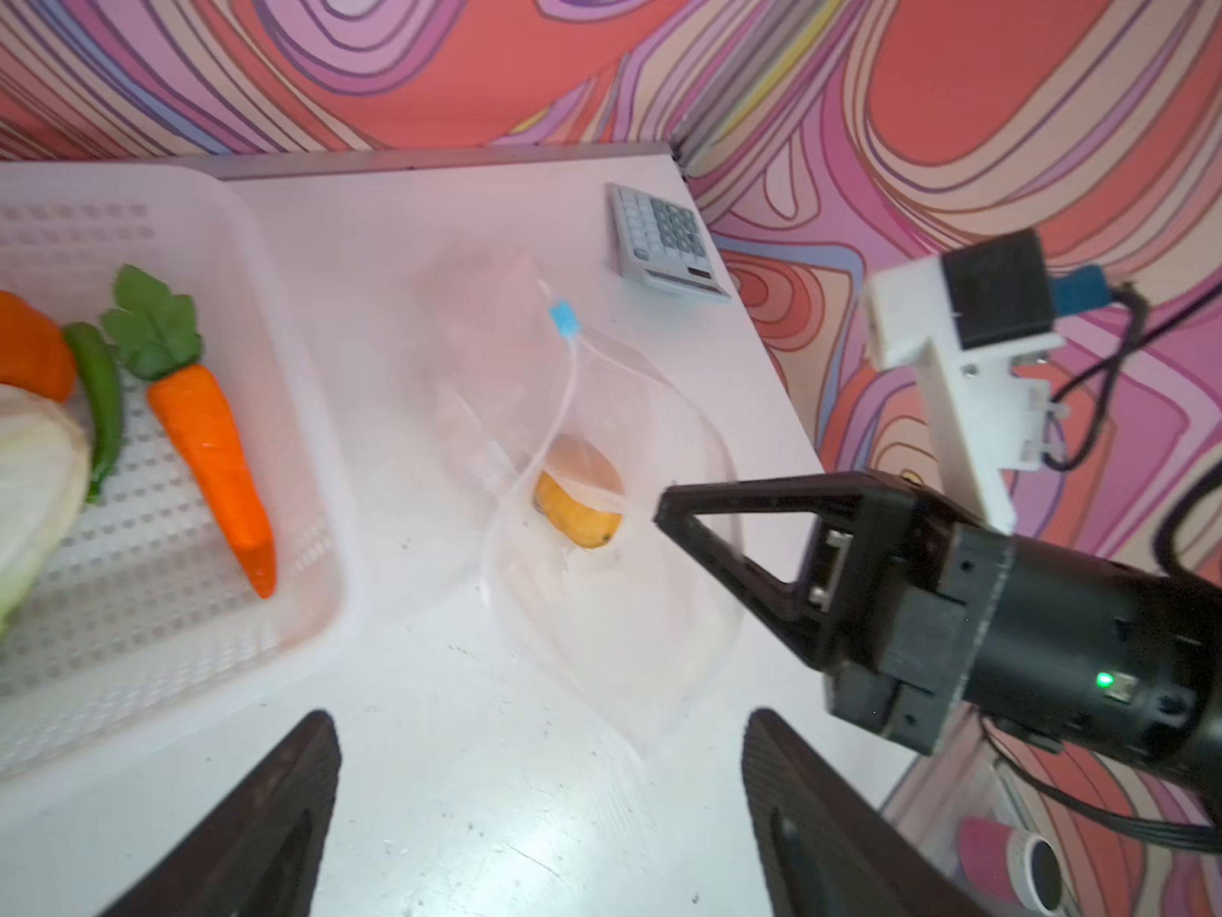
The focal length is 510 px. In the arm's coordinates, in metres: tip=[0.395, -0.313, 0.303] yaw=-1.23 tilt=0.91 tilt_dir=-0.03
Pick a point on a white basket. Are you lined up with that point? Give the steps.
White basket: at (311, 413)
Spot straight below the gripper: (347, 684)
Gap right in the picture ≈ -0.047 m
Gap up in the picture ≈ 0.131 m
Picture right, in the arm's axes = (cos(yaw), sin(yaw)) = (cos(-1.23), sin(-1.23)) = (0.334, -0.942)
Picture up, in the arm's axes = (-sin(yaw), cos(yaw)) = (0.942, 0.334)
Move = gap right × picture right + gap up × picture up = -0.047 × (0.334, -0.942) + 0.131 × (0.942, 0.334) = (0.108, 0.088) m
New position = tip + move = (0.395, -0.313) + (0.108, 0.088) = (0.503, -0.225) m
Distance to move = √(0.108² + 0.088²) = 0.139 m
Lined up (within 0.02 m)? 0.139 ≥ 0.02, so no
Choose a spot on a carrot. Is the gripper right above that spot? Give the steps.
Carrot: at (208, 453)
Spot straight below the gripper: (347, 684)
Gap right in the picture ≈ -0.099 m
Gap up in the picture ≈ 0.123 m
Picture right, in the arm's axes = (cos(yaw), sin(yaw)) = (cos(-1.23), sin(-1.23)) = (0.334, -0.942)
Picture up, in the arm's axes = (-sin(yaw), cos(yaw)) = (0.942, 0.334)
Move = gap right × picture right + gap up × picture up = -0.099 × (0.334, -0.942) + 0.123 × (0.942, 0.334) = (0.083, 0.134) m
New position = tip + move = (0.395, -0.313) + (0.083, 0.134) = (0.478, -0.179) m
Distance to move = √(0.083² + 0.134²) = 0.158 m
Lined up (within 0.02 m)? 0.158 ≥ 0.02, so no
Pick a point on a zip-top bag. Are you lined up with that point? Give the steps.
Zip-top bag: at (635, 620)
Spot straight below the gripper: (347, 684)
Gap right in the picture ≈ 0.231 m
Gap up in the picture ≈ 0.044 m
Picture right, in the arm's axes = (cos(yaw), sin(yaw)) = (cos(-1.23), sin(-1.23)) = (0.334, -0.942)
Picture up, in the arm's axes = (-sin(yaw), cos(yaw)) = (0.942, 0.334)
Move = gap right × picture right + gap up × picture up = 0.231 × (0.334, -0.942) + 0.044 × (0.942, 0.334) = (0.119, -0.203) m
New position = tip + move = (0.395, -0.313) + (0.119, -0.203) = (0.514, -0.516) m
Distance to move = √(0.119² + (-0.203)²) = 0.235 m
Lined up (within 0.02 m)? 0.235 ≥ 0.02, so no
